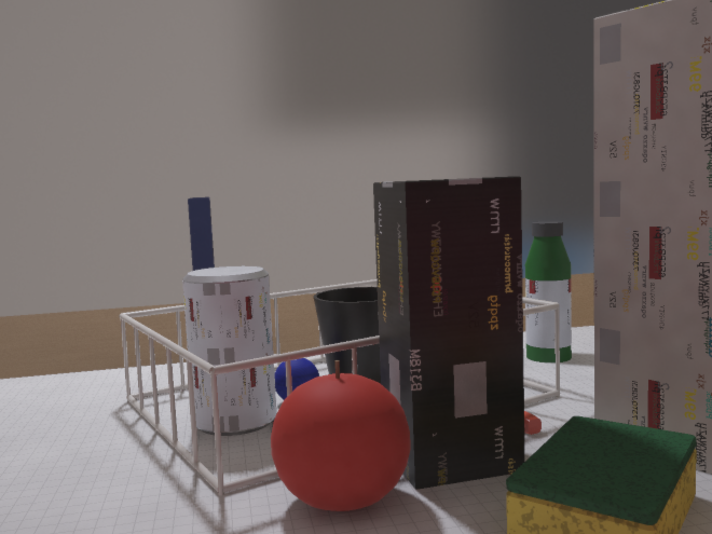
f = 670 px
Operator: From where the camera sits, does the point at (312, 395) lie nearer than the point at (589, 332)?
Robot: Yes
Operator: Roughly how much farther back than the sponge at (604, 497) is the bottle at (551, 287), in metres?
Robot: 0.349m
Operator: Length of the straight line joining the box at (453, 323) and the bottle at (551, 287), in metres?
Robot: 0.292m
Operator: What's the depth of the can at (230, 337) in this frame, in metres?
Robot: 0.498m
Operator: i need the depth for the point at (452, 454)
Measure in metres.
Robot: 0.412m
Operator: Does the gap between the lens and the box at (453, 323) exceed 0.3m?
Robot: Yes
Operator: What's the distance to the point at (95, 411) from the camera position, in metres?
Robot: 0.580m
